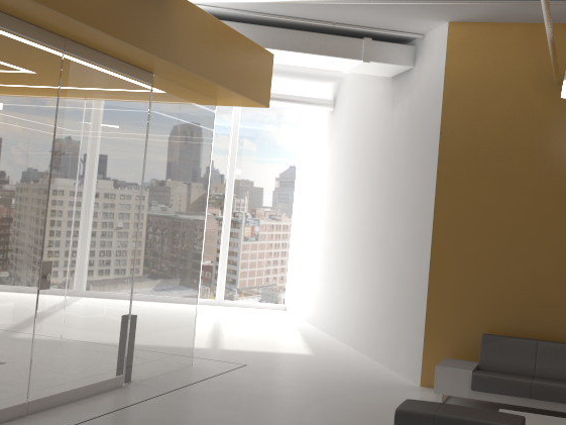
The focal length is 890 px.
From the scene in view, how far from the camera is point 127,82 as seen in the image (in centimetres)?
894

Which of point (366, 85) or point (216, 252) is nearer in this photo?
point (366, 85)

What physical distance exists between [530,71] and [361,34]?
100 inches

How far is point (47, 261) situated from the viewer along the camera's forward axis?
787cm

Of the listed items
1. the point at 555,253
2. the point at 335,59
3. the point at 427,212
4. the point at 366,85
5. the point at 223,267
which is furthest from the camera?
the point at 223,267

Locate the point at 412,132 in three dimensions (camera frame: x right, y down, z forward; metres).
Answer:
(1.74, -1.08, 12.03)

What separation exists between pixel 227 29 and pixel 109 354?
3.76 m

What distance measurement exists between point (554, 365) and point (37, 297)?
5.71m

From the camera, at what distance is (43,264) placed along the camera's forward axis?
7.82 metres

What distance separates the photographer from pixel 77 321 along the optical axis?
844 cm

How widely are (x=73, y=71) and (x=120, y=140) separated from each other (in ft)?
3.62

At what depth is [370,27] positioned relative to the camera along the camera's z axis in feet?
38.5

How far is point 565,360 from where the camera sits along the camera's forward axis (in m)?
10.1

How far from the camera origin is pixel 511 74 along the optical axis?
10.8 meters

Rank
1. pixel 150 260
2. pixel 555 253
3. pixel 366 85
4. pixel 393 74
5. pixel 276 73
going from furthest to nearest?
1. pixel 276 73
2. pixel 366 85
3. pixel 393 74
4. pixel 555 253
5. pixel 150 260

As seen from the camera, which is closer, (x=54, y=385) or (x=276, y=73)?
(x=54, y=385)

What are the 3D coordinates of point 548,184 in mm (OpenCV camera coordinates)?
(3148, -338, 10599)

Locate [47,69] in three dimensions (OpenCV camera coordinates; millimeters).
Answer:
(-2014, -1228, 7620)

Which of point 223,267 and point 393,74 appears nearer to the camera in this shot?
point 393,74

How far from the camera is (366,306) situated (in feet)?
43.9

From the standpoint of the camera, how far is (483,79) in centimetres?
1088

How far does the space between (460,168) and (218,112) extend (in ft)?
28.1

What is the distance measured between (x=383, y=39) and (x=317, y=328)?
19.3 ft
